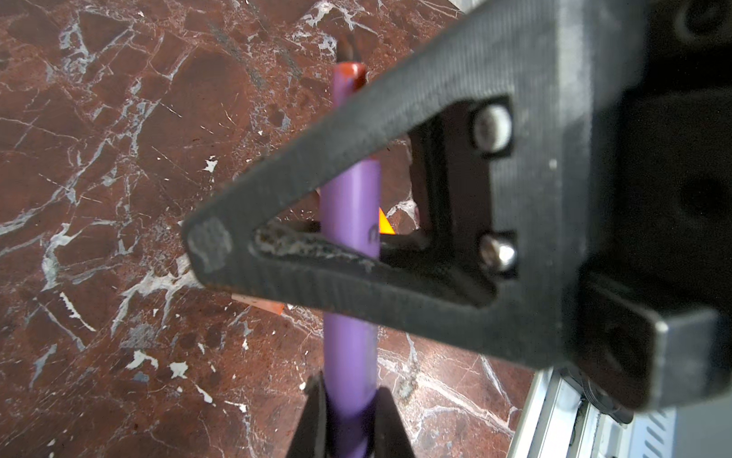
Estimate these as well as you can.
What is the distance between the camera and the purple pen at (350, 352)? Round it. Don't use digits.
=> eight centimetres
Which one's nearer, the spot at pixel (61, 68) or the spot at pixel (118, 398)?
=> the spot at pixel (118, 398)
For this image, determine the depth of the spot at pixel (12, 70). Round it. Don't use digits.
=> twenty-two centimetres
